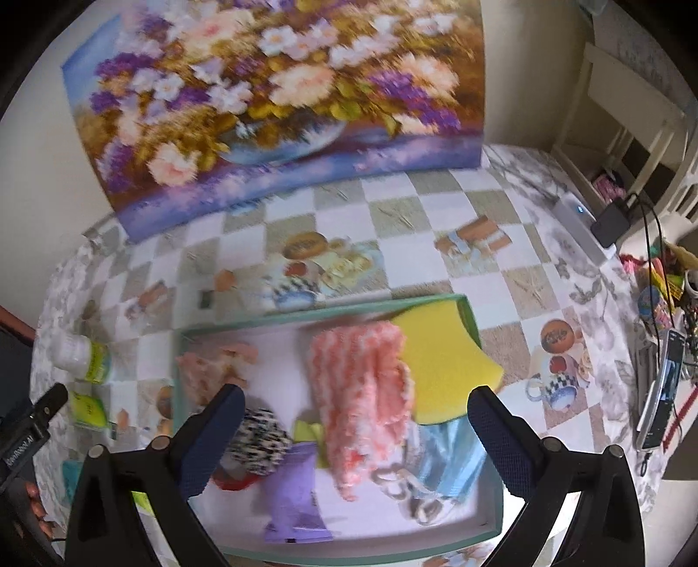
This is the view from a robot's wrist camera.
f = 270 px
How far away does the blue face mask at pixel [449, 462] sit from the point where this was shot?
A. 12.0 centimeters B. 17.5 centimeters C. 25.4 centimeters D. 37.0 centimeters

B

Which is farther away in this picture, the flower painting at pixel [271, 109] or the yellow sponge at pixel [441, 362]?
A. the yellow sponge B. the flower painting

B

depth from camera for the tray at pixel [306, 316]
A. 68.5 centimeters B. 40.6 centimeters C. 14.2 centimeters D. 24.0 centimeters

D

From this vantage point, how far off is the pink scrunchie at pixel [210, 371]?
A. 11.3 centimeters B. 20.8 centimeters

B

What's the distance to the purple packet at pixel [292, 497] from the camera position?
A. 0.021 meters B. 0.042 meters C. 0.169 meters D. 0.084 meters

C

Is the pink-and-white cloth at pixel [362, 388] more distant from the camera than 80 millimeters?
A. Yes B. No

A

